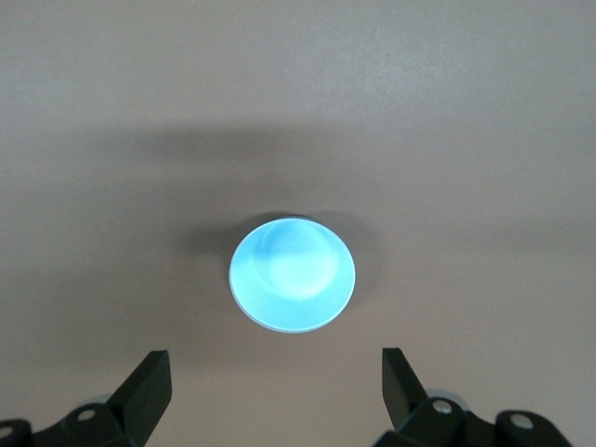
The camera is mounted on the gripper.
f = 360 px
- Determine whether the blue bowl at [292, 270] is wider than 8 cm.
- Yes
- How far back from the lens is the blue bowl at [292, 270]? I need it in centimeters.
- 38.1 cm
